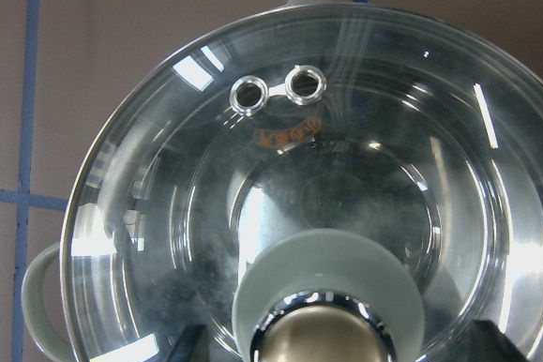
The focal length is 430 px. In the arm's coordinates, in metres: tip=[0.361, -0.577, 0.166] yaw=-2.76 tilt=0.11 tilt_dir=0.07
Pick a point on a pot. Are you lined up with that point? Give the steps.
Pot: pixel (309, 156)
Going straight down, the gripper lands at: (335, 332)
Gap right in the picture ≈ -0.018 m
Gap up in the picture ≈ 0.062 m
Picture right, in the arm's axes = (cos(yaw), sin(yaw)) = (cos(-2.76), sin(-2.76)) = (-0.928, -0.372)
Picture up, in the arm's axes = (-sin(yaw), cos(yaw)) = (0.372, -0.928)
Move = gap right × picture right + gap up × picture up = -0.018 × (-0.928, -0.372) + 0.062 × (0.372, -0.928) = (0.040, -0.051) m
New position = tip + move = (0.361, -0.577) + (0.040, -0.051) = (0.401, -0.628) m
Distance to move = √(0.040² + (-0.051)²) = 0.065 m
Lined up (within 0.02 m)? 0.065 ≥ 0.02, so no
